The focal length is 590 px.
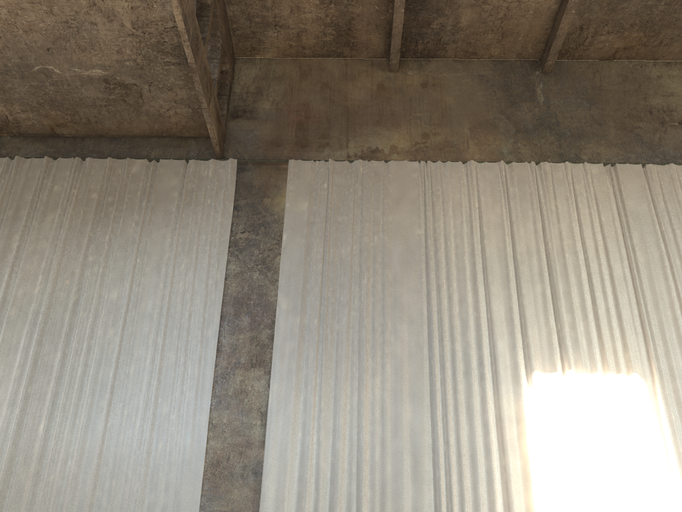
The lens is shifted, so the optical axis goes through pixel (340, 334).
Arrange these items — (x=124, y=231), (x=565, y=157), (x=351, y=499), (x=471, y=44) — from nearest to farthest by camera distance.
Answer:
(x=351, y=499) < (x=124, y=231) < (x=565, y=157) < (x=471, y=44)

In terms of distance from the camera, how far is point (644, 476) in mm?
8668

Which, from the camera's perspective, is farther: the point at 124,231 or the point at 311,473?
the point at 124,231

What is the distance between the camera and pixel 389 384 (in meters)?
9.28

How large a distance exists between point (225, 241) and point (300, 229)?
1343 millimetres

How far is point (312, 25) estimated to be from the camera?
11.7 m

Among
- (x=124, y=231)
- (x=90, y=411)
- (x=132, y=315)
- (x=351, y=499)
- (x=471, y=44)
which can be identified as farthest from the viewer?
(x=471, y=44)

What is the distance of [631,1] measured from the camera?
36.6ft

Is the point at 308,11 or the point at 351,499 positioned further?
the point at 308,11

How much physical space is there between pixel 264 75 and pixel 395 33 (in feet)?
9.30

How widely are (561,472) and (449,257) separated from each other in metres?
3.96

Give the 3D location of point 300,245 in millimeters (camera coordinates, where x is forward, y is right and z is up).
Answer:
(10346, -712, 1593)

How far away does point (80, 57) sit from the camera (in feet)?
32.5

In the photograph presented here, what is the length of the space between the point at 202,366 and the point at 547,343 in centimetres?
563

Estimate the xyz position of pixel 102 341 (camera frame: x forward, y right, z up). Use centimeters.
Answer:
(962, -392, -9)

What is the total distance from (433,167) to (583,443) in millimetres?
5630

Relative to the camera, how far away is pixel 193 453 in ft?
29.1

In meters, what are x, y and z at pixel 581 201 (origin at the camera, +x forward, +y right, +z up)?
(10.68, 4.38, 2.45)

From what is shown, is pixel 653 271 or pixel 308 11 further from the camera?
pixel 308 11

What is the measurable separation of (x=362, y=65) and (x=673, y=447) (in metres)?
9.36

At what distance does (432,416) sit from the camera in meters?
9.12

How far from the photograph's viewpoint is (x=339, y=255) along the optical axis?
10302 mm

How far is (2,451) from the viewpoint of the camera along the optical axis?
8.92 m
